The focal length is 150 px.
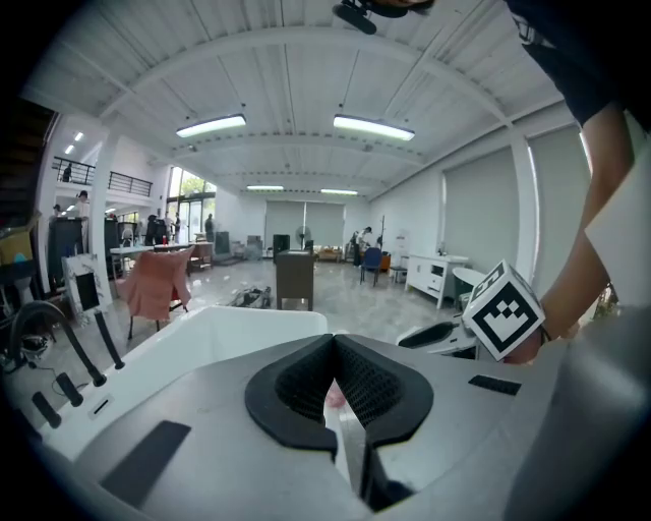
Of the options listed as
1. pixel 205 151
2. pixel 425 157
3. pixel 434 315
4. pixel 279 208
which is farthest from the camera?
pixel 279 208

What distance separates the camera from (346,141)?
243.9 cm

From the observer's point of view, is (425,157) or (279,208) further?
(279,208)

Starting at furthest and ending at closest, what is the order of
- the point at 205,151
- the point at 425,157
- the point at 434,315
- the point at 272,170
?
the point at 272,170, the point at 425,157, the point at 205,151, the point at 434,315

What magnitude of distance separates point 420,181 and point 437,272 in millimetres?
2244

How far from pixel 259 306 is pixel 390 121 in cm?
329.7

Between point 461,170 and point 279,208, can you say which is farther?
point 279,208

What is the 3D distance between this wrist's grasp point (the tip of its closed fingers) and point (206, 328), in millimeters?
911

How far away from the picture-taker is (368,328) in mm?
1623

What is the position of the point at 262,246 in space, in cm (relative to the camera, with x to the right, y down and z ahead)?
(-217.2, -41.2, 483.8)

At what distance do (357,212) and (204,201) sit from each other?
5.265 metres

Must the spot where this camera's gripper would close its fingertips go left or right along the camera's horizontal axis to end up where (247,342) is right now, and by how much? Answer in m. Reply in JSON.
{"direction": "left", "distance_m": 0.446}

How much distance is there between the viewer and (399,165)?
3.225 meters

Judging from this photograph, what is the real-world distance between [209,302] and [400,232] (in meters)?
4.411

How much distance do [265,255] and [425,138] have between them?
5.122 meters

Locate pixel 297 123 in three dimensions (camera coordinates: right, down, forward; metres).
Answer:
(-0.514, -2.224, 2.016)

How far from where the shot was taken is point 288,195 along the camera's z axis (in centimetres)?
461.8

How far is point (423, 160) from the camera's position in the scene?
263.6 centimetres

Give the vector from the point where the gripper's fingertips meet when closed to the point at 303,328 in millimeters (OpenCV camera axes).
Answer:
(-137, 299, 633)

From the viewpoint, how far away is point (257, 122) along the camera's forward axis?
1901 millimetres

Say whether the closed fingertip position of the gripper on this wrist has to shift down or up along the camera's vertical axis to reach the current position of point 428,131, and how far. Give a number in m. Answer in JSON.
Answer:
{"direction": "up", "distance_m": 2.164}

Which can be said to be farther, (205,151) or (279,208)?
(279,208)

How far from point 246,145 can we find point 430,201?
381.0cm

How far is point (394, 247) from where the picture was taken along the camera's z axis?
3928mm

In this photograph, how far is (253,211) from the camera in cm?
459.1

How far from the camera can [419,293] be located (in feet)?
9.115

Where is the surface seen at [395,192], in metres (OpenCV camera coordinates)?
(1.946, -1.957, 4.128)
